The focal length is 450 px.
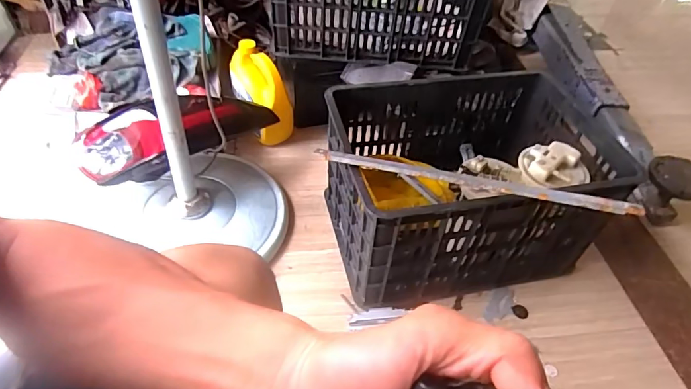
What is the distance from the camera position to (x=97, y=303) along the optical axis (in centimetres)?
25.0

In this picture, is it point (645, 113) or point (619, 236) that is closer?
point (619, 236)

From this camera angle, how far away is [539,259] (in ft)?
2.839

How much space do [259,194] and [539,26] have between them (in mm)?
1203

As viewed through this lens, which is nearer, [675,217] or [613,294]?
[613,294]

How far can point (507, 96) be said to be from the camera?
98.8 cm

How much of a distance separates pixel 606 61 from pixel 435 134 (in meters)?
1.086

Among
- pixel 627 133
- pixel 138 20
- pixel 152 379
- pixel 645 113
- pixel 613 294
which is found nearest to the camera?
pixel 152 379

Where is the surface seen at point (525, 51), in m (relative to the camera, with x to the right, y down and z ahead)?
(0.647, -0.516, 1.629)

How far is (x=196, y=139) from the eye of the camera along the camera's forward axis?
92.4cm

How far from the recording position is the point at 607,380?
2.543ft

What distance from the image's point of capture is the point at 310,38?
3.377 feet

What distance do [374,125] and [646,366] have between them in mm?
672

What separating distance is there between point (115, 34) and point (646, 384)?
1.289 meters

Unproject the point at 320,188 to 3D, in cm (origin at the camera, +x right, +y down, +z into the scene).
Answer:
(-5.8, -1.5, 106.2)

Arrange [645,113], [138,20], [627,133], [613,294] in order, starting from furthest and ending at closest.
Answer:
[645,113]
[627,133]
[613,294]
[138,20]

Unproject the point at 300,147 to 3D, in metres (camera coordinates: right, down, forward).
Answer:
(-0.116, -0.121, 1.154)

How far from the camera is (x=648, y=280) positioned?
0.940m

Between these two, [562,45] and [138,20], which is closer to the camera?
[138,20]

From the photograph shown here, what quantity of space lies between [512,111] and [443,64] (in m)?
0.195

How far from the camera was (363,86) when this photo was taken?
871 millimetres

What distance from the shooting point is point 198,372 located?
22.3cm

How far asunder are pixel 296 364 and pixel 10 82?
145.1 cm
